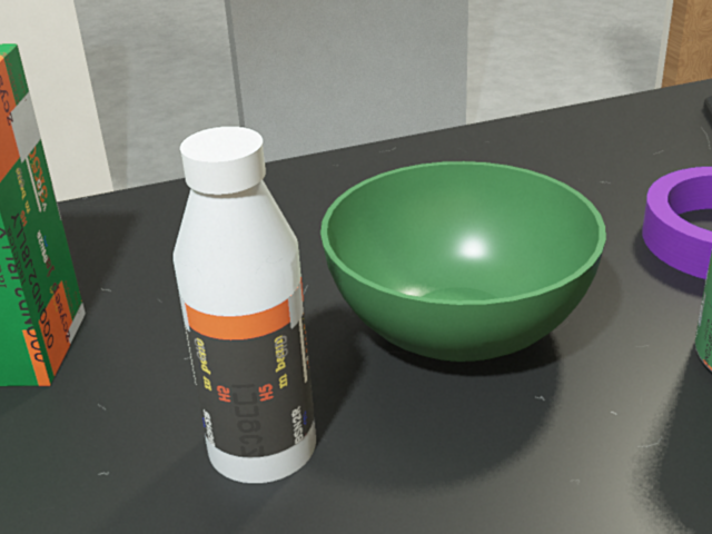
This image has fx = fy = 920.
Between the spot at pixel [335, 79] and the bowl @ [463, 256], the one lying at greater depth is the spot at pixel [335, 79].
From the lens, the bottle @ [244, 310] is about 35.3 centimeters away.
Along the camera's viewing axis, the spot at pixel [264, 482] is 40.2 centimeters out.
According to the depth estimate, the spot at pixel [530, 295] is 40.6 centimeters from the camera.
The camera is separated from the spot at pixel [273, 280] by 35.2 centimeters.
